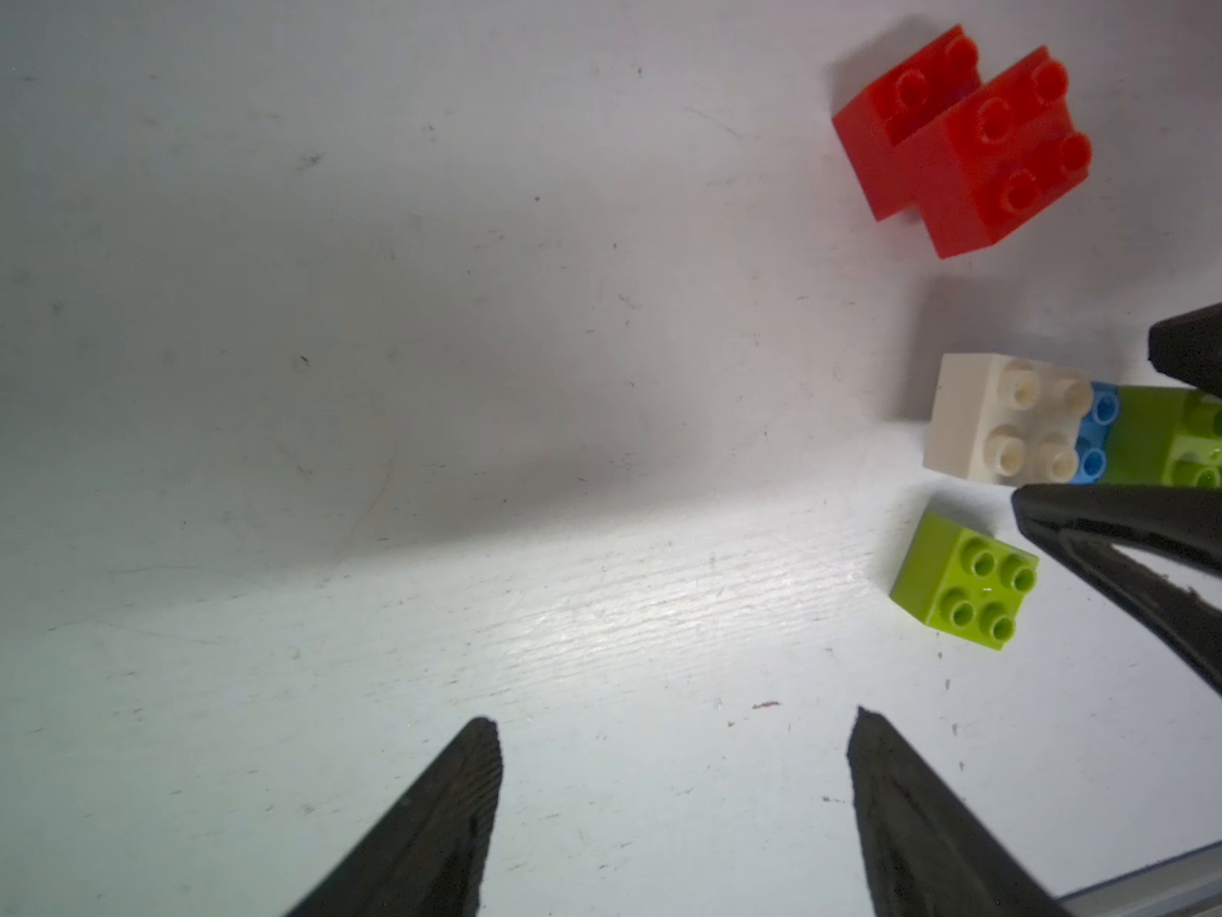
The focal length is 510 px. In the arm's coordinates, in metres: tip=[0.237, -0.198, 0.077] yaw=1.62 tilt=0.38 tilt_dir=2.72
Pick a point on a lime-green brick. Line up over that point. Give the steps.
Lime-green brick: at (964, 581)
Where the gripper would land: (642, 594)
Error right in the picture: about 0.101 m
Error up in the picture: about 0.003 m
Picture right, in the arm's axes = (cos(yaw), sin(yaw)) = (cos(1.62), sin(1.62)) = (-0.049, 0.999)
Picture up, in the arm's axes = (-sin(yaw), cos(yaw)) = (-0.999, -0.049)
Move = error right * picture right + error up * picture up = 0.101 * (-0.049, 0.999) + 0.003 * (-0.999, -0.049) = (-0.008, 0.101) m
Target = tip + move = (0.237, -0.198) + (-0.008, 0.101) = (0.229, -0.097) m
Length of the move = sqrt((-0.008)^2 + 0.101^2) = 0.101 m
Already lined up (within 0.02 m)? 0.101 >= 0.02, so no
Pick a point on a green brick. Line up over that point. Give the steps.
Green brick: at (1184, 437)
Where the gripper would land: (642, 594)
Error right in the picture: about 0.151 m
Error up in the picture: about 0.047 m
Picture right, in the arm's axes = (cos(yaw), sin(yaw)) = (cos(1.62), sin(1.62)) = (-0.049, 0.999)
Picture up, in the arm's axes = (-sin(yaw), cos(yaw)) = (-0.999, -0.049)
Move = error right * picture right + error up * picture up = 0.151 * (-0.049, 0.999) + 0.047 * (-0.999, -0.049) = (-0.054, 0.149) m
Target = tip + move = (0.237, -0.198) + (-0.054, 0.149) = (0.183, -0.049) m
Length of the move = sqrt((-0.054)^2 + 0.149^2) = 0.158 m
Already lined up (within 0.02 m)? 0.158 >= 0.02, so no
